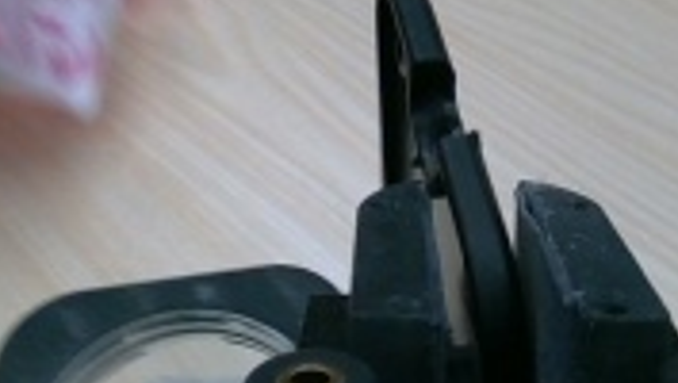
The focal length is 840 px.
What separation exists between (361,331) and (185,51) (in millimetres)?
294

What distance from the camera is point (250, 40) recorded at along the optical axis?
0.359 metres

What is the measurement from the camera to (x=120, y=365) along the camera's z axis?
17.3 cm

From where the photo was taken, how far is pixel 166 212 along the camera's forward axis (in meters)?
0.299

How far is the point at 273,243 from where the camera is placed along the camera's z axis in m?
0.290

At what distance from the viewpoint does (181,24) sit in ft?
1.199

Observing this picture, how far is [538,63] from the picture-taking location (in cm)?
34.9

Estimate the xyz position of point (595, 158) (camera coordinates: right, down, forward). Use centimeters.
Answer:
(9.9, -1.2, 31.3)

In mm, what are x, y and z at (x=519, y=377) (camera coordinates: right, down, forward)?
(21, 21, 93)

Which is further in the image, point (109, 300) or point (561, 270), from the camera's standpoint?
point (109, 300)

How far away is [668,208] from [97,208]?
0.205 metres

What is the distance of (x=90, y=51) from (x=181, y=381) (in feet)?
0.578

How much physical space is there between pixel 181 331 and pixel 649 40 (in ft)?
0.875

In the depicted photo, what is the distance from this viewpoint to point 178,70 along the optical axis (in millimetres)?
346

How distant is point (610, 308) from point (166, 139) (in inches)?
10.40

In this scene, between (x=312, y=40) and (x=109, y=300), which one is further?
(x=312, y=40)

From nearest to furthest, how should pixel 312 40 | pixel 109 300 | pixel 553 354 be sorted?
pixel 553 354 < pixel 109 300 < pixel 312 40

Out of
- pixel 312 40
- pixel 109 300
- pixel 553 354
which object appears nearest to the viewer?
pixel 553 354

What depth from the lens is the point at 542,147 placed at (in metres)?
0.317

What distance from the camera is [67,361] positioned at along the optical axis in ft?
0.558

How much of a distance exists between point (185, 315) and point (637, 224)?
0.597 ft

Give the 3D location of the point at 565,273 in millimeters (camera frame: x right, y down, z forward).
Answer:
(22, 8, 81)

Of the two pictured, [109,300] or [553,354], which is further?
[109,300]
